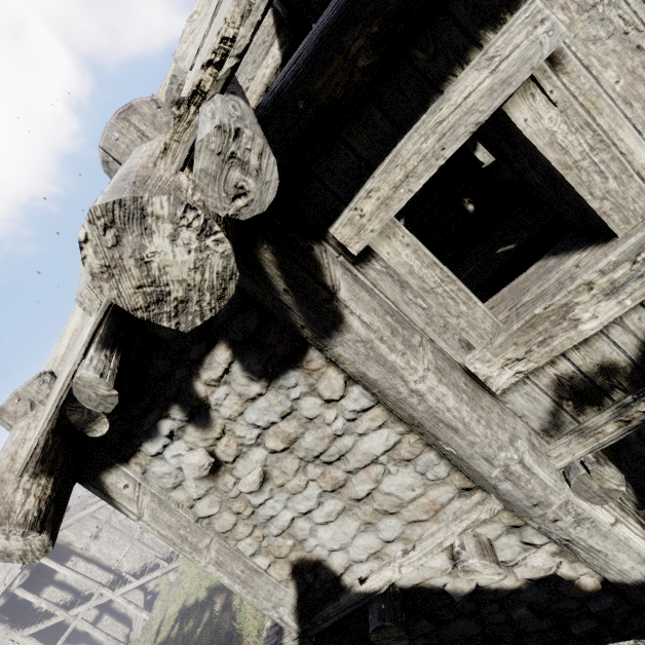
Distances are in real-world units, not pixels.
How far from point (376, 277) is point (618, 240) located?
1.31 metres

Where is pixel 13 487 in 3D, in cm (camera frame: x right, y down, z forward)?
(-215, 115, 229)

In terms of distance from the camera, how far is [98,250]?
3.91 feet

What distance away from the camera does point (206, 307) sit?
140 cm

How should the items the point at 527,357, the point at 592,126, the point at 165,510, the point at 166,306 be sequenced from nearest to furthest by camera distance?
the point at 166,306
the point at 592,126
the point at 527,357
the point at 165,510

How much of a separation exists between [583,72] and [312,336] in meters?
1.87

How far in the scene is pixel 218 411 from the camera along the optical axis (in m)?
2.55

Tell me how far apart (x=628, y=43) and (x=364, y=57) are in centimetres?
119

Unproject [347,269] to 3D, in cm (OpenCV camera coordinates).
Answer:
(16, -33, 204)

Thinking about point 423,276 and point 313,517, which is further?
point 313,517

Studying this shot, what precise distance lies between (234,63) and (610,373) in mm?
2632

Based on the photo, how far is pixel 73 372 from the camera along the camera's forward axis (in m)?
1.81

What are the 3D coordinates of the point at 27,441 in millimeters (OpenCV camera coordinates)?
(-2282, 918, 2545)

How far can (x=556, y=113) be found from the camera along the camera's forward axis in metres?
1.60

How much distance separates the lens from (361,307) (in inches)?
76.6

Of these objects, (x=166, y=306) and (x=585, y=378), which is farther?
(x=585, y=378)

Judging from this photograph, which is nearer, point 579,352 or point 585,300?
point 585,300

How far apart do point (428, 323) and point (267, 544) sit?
2504mm

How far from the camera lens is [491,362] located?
6.80ft

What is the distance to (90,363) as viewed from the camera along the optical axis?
1.73 meters

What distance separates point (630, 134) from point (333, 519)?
10.4ft

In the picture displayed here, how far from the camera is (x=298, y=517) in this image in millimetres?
2815

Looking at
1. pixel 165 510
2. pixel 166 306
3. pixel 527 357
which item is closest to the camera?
pixel 166 306
